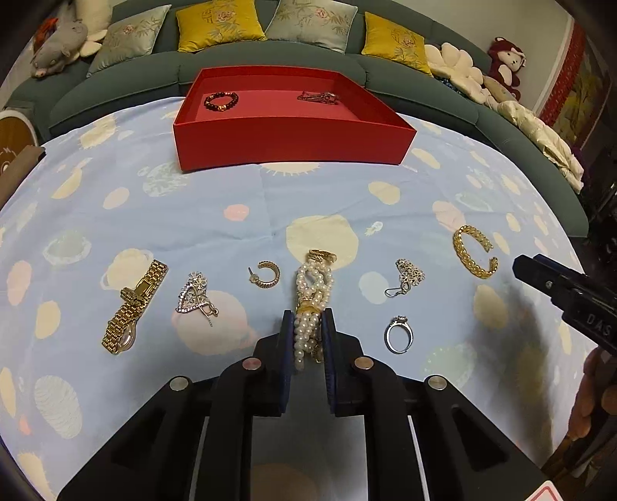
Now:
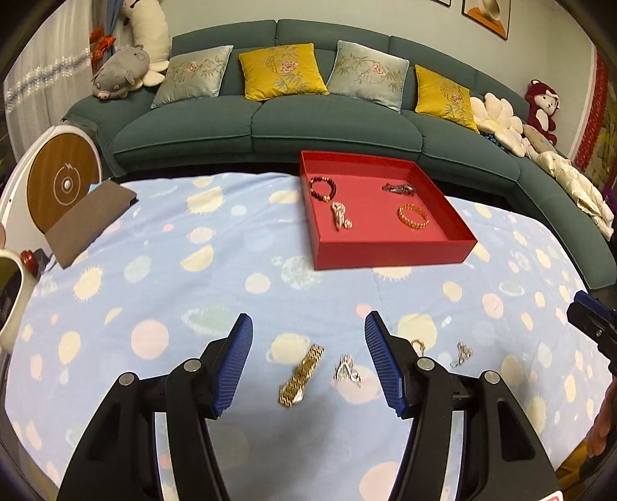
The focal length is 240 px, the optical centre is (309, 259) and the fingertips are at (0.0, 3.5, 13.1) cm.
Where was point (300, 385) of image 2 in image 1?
[128, 319]
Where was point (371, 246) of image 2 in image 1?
[250, 126]
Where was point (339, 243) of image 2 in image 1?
[200, 123]
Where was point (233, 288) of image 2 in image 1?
[90, 209]
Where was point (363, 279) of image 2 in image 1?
[244, 176]
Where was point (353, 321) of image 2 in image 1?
[218, 227]
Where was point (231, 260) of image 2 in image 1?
[98, 180]
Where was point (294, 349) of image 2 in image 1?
[132, 269]
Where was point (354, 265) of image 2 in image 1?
[234, 161]
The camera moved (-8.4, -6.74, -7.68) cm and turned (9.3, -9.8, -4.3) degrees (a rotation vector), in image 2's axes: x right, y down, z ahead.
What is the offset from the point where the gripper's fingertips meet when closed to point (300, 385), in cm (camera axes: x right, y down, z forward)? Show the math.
Same point in image 1: (128, 319)
Lens distortion: too large to triangulate
Estimated depth ≈ 19.9 cm
Right of the camera ≈ -0.9 cm
Down from the camera ≈ 11.6 cm
Offset = (right, down, depth) - fingertips = (-0.9, 11.6, 19.9) - (0.0, 3.5, 13.1) = (-0.9, 8.1, 6.8) cm
Between the fingers? no
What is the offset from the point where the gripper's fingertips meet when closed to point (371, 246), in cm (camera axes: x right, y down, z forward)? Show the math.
Same point in image 1: (250, 126)
Lens distortion: too large to triangulate
Estimated depth ≈ 26.8 cm
Right of the camera ≈ 7.1 cm
Down from the camera ≈ -1.4 cm
Offset = (right, down, depth) - fingertips = (7.1, -1.4, 26.8) - (0.0, 3.5, 13.1) = (7.1, -4.9, 13.7) cm
Between the fingers? no
